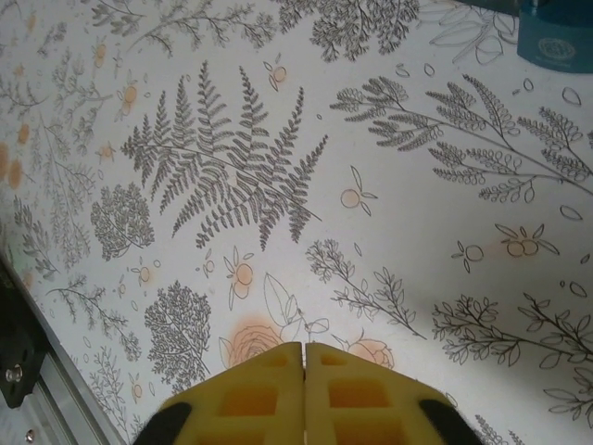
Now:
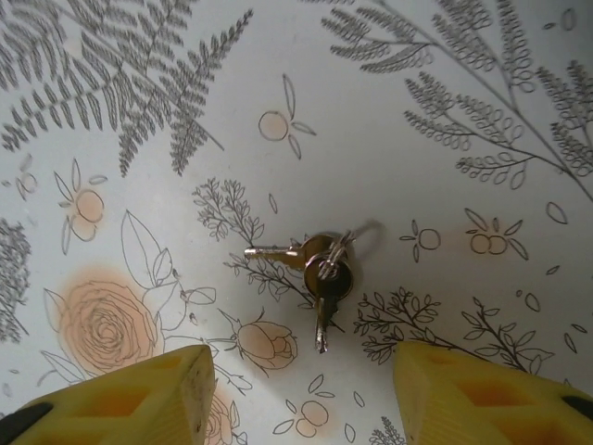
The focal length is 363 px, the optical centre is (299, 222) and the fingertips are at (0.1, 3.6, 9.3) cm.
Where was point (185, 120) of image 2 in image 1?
[296, 207]
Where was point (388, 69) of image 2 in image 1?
[415, 145]
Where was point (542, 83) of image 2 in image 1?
[524, 126]
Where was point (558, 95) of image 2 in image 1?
[539, 131]
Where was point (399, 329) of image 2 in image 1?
[470, 330]
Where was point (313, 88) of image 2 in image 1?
[371, 169]
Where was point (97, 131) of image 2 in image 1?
[247, 225]
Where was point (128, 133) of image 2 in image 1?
[264, 222]
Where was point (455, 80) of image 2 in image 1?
[462, 140]
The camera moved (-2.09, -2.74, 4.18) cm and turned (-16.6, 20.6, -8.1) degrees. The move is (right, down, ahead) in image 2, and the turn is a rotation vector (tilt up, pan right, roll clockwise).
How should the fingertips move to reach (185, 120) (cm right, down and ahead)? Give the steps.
Match in image 1: (296, 207)
Lens distortion: small
Corrected for the turn = (296, 207) rotated by (16.6, -20.6, 8.1) degrees = (165, 81)
Shift in y = 81 - 120 = -39 px
Pixels from centre = 81 - 222 = -141 px
Depth = (focal length * move down - pixels from centre * move ahead) / shift = (363 * (-2.74) - (-141) * 4.18) / (-39) = (-994.62 - (-589.38)) / (-39) = -405.24 / (-39) = 10.4 cm
Right of the camera = (x - centre x) * depth / focal length = (185 - 299) * 10.4 / 363 = -3.3 cm
Down from the camera = (y - centre y) * depth / focal length = (120 - 222) * 10.4 / 363 = -2.9 cm
Offset = (right, down, depth) - fingertips = (-3.3, -2.9, 10.4) - (0.1, 3.6, 9.3) = (-3.4, -6.5, 1.1) cm
Is that point where the fingertips would close? no
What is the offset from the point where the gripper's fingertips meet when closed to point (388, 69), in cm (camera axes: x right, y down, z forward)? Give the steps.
Match in image 1: (415, 145)
Lens distortion: small
Corrected for the turn = (415, 145) rotated by (16.6, -20.6, 8.1) degrees = (303, 41)
Shift in x = 303 - 388 = -85 px
Pixels from centre = 303 - 299 = 4 px
Depth = (focal length * move right - pixels from centre * move ahead) / shift = (363 * (-2.09) - 4 * 4.18) / (-85) = (-758.67 - 16.72) / (-85) = -775.39 / (-85) = 9.1 cm
Right of the camera = (x - centre x) * depth / focal length = (388 - 299) * 9.1 / 363 = 2.2 cm
Down from the camera = (y - centre y) * depth / focal length = (69 - 222) * 9.1 / 363 = -3.8 cm
Offset = (right, down, depth) - fingertips = (2.2, -3.8, 9.1) - (0.1, 3.6, 9.3) = (2.1, -7.4, -0.2) cm
Is that point where the fingertips would close? no
